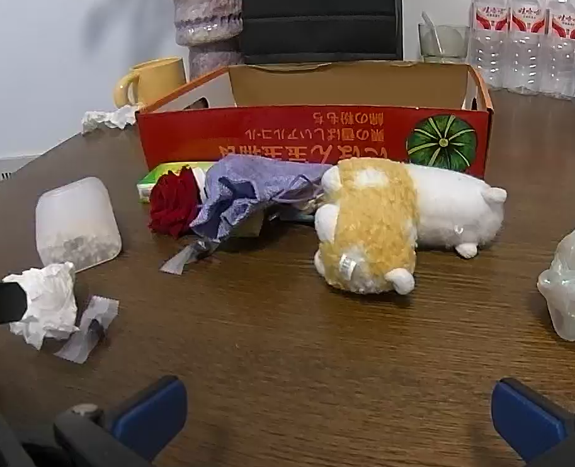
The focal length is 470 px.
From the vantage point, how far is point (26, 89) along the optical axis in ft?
3.684

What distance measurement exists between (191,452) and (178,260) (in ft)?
0.517

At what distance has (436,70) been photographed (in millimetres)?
545

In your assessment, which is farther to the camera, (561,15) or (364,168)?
(561,15)

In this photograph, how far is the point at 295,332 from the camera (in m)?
0.252

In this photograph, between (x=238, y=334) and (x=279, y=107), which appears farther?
(x=279, y=107)

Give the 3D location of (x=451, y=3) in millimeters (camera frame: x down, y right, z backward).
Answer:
(-406, 270, -708)

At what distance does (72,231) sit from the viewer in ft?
1.059

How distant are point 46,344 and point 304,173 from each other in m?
0.234

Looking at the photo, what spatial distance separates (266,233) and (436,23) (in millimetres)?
600

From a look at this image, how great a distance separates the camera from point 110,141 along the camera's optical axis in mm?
633

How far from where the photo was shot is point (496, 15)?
0.641 meters

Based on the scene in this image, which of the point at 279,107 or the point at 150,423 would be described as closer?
the point at 150,423

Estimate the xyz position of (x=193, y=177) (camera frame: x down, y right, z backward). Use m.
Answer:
(-0.043, -0.073, -0.354)

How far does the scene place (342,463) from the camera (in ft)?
0.581

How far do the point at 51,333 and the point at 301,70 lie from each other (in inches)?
18.41

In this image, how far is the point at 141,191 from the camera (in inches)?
16.40

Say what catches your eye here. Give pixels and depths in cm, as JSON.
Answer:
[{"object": "box", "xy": [314, 133], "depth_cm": 39.9}]
